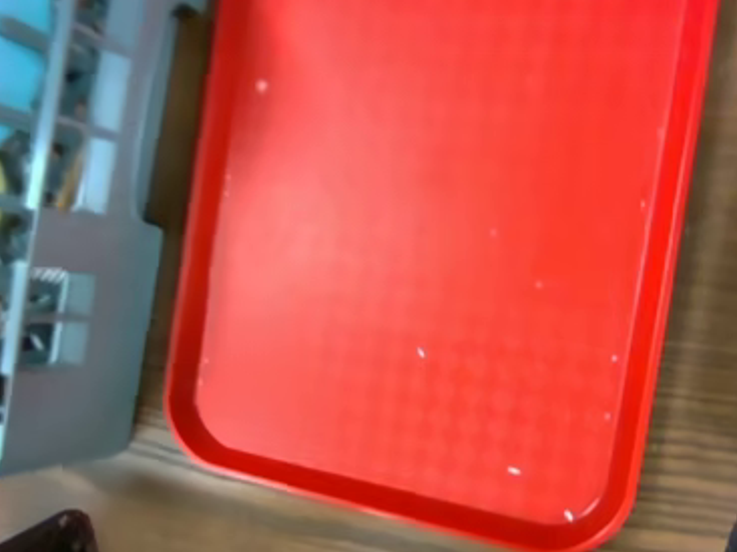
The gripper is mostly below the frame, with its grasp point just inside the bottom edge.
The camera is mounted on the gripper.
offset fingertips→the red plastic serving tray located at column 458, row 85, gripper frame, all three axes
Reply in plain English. The fingertips need to go 2.7 centimetres right, 2.9 centimetres up and 34.1 centimetres forward.
